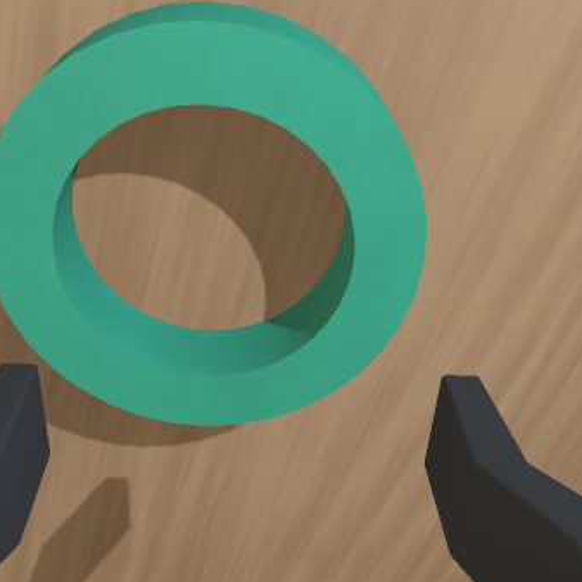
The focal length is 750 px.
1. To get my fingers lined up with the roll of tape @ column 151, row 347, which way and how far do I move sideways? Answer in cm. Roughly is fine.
left: 3
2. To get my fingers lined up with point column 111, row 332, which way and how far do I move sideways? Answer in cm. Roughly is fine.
left: 4
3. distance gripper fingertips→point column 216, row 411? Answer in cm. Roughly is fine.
8
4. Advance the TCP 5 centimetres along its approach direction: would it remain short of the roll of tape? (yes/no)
Yes.
